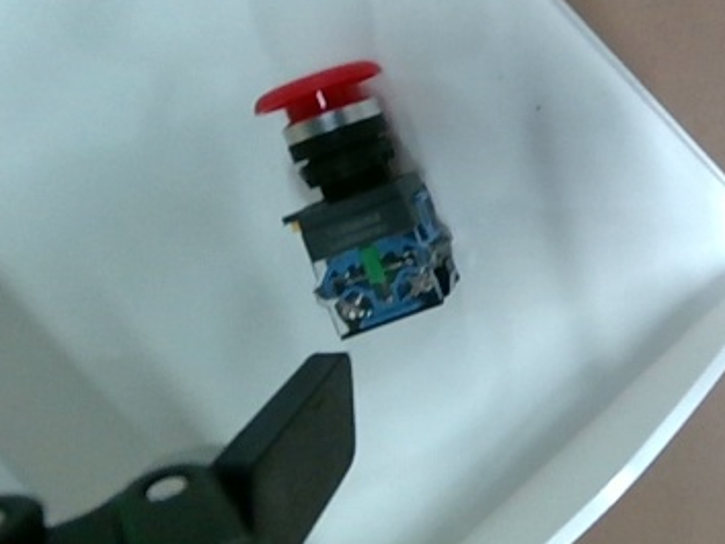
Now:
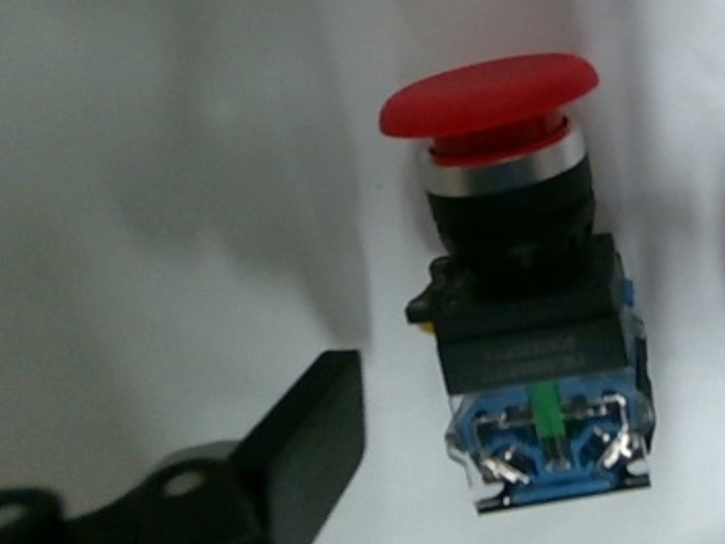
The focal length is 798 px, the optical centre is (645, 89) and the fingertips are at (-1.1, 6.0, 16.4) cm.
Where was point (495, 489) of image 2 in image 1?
[348, 326]
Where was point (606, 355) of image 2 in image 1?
[399, 222]
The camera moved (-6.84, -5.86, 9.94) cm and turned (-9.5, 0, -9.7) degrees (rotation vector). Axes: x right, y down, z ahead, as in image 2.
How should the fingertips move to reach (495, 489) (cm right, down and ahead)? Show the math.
Match in image 1: (348, 326)
Lens distortion: small
Without the rotation = (348, 326) rotated by (9.5, 0, 9.7) degrees = (333, 137)
Shift in y = 137 - 489 = -352 px
Pixels from centre = 137 - 89 = 48 px
Depth = (focal length * move down - pixels from centre * move ahead) / shift = (798 * (-5.86) - 48 * 9.94) / (-352) = (-4676.28 - 477.12) / (-352) = -5153.4 / (-352) = 14.6 cm
Right of the camera = (x - centre x) * depth / focal length = (495 - 645) * 14.6 / 798 = -2.7 cm
Down from the camera = (y - centre y) * depth / focal length = (489 - 89) * 14.6 / 798 = 7.3 cm
From the fingertips = (right, down, depth) - fingertips = (-2.7, 7.3, 14.6) - (-1.1, 6.0, 16.4) = (-1.6, 1.3, -1.8) cm
Between the fingers? maybe
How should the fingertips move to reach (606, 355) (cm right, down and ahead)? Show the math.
Match in image 1: (399, 222)
Lens distortion: small
Without the rotation = (399, 222) rotated by (9.5, 0, 9.7) degrees = (394, 46)
Shift in y = 46 - 355 = -309 px
Pixels from centre = 46 - 89 = -43 px
Depth = (focal length * move down - pixels from centre * move ahead) / shift = (798 * (-5.86) - (-43) * 9.94) / (-309) = (-4676.28 - (-427.42)) / (-309) = -4248.86 / (-309) = 13.8 cm
Right of the camera = (x - centre x) * depth / focal length = (606 - 645) * 13.8 / 798 = -0.7 cm
Down from the camera = (y - centre y) * depth / focal length = (355 - 89) * 13.8 / 798 = 4.6 cm
From the fingertips = (right, down, depth) - fingertips = (-0.7, 4.6, 13.8) - (-1.1, 6.0, 16.4) = (0.4, -1.4, -2.6) cm
Between the fingers? maybe
